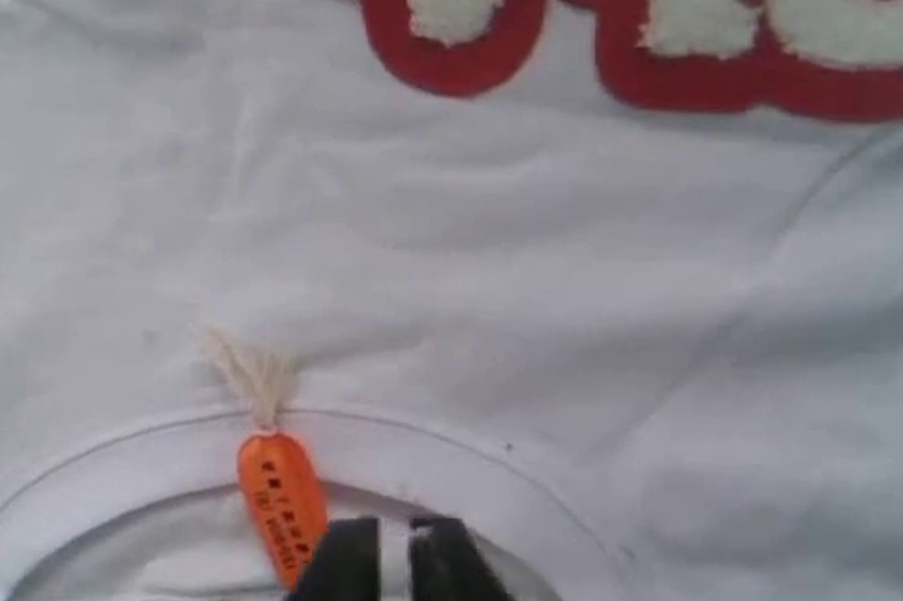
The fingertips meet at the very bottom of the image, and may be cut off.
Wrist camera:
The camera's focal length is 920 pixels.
### Could you tell me how far to the left or right the orange tag located at (280, 485) is from the fingers? No need to be exact. Write numbers in words.
Three centimetres to the left.

### Find the depth of the orange tag located at (280, 485). No need to be exact. Write numbers in words.
Twenty-three centimetres.

